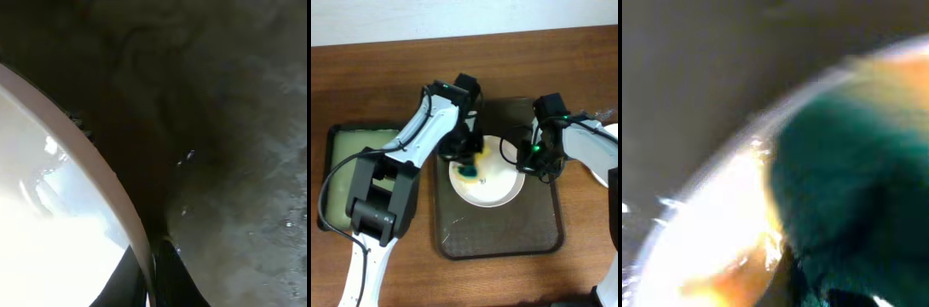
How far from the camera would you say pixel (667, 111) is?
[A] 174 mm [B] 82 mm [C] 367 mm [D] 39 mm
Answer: B
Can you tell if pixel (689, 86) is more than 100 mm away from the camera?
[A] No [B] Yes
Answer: A
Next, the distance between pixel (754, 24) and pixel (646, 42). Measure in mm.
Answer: 26 mm.
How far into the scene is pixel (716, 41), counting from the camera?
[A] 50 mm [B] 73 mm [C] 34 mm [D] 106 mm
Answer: B
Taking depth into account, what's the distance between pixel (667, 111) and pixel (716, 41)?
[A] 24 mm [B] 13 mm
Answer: A
